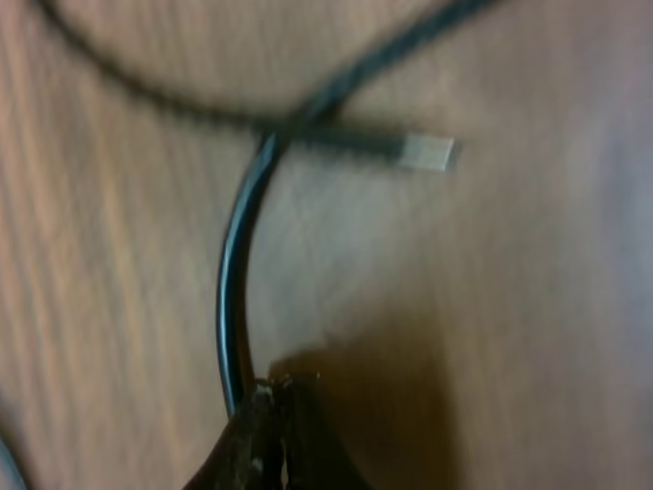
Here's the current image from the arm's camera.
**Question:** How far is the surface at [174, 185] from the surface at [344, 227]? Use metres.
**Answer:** 0.041 metres

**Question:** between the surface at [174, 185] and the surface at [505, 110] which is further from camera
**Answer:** the surface at [174, 185]

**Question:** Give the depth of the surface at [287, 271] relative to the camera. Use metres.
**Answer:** 0.094 metres

